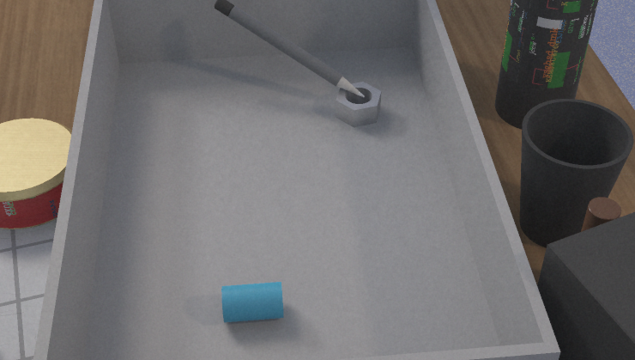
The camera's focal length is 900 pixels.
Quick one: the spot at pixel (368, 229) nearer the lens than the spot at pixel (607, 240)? Nope.
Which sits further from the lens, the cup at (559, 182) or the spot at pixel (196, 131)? The spot at pixel (196, 131), by depth.
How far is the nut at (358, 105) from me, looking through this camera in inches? The nut at (358, 105) sits about 26.8 inches away.
